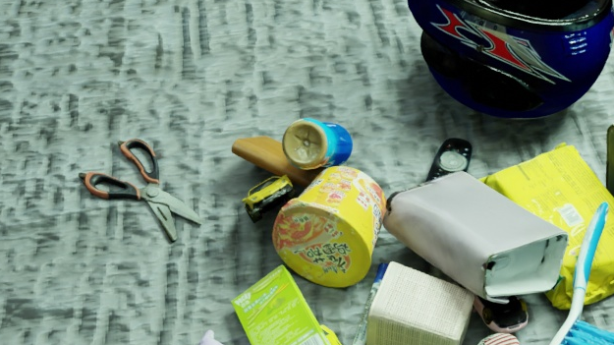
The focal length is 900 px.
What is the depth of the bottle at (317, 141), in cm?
124.5
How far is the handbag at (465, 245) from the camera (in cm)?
114.2
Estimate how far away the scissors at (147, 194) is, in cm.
132.0
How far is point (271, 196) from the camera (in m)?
1.199
